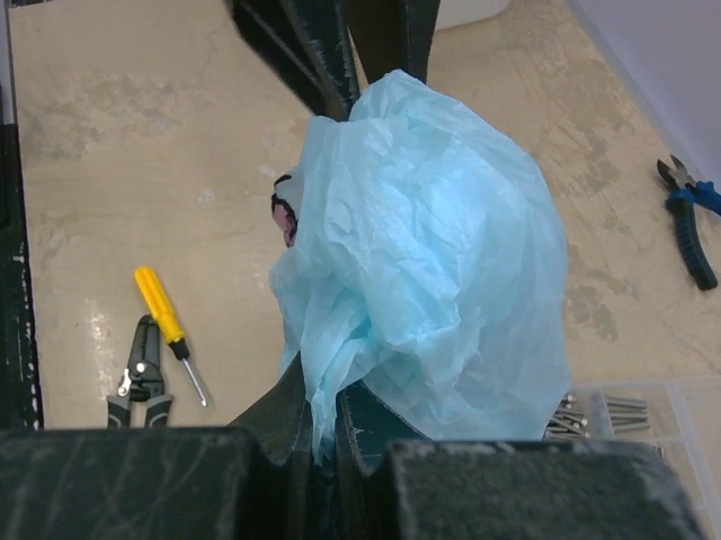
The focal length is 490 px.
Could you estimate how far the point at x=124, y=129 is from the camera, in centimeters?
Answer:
Looks like 52.4 cm.
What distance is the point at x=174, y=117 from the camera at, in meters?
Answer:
Looks like 0.537 m.
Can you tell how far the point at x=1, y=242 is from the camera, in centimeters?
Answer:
Maybe 45.2 cm.
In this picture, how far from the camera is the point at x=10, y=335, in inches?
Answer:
It's roughly 16.4 in from the lens.
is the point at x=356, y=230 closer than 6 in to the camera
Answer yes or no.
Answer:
Yes
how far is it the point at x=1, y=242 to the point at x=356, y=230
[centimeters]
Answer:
It's about 49.5 cm.
